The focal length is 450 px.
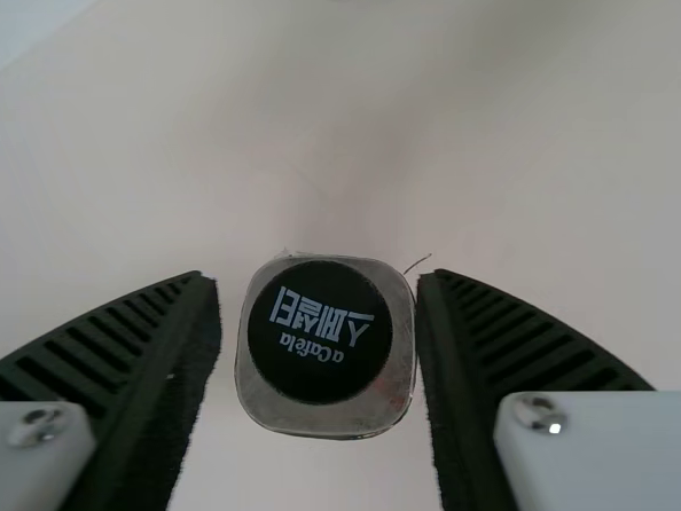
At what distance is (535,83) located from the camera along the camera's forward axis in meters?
0.32

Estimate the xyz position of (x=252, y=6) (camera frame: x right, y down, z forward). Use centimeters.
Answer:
(-6.8, -19.5, 34.2)

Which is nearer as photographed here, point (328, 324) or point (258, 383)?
point (328, 324)

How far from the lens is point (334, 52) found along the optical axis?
0.33 m

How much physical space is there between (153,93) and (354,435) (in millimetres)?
286

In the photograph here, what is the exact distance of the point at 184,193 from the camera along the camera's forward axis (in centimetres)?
30.7

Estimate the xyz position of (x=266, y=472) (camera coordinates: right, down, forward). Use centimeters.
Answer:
(-4.3, 12.7, 26.5)

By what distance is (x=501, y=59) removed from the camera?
1.080ft

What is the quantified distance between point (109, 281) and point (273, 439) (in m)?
0.15

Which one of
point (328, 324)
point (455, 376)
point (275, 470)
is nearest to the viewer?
point (455, 376)

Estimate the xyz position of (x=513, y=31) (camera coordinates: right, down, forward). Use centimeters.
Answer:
(13.3, -17.3, 33.5)

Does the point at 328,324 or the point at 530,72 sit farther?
the point at 530,72

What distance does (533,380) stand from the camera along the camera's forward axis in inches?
3.20

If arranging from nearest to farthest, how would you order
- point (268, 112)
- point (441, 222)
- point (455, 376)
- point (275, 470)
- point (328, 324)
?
point (455, 376)
point (328, 324)
point (275, 470)
point (441, 222)
point (268, 112)

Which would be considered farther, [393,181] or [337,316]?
[393,181]

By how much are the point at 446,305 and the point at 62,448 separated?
0.08 m

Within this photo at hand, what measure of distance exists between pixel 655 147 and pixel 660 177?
2.3 cm

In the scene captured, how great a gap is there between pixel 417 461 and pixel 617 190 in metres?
0.23

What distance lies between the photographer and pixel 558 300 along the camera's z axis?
287 millimetres

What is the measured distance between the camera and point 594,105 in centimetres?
31.9

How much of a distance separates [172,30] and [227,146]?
0.11 metres

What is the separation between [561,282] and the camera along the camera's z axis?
11.39 inches

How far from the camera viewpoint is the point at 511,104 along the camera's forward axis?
0.32 m
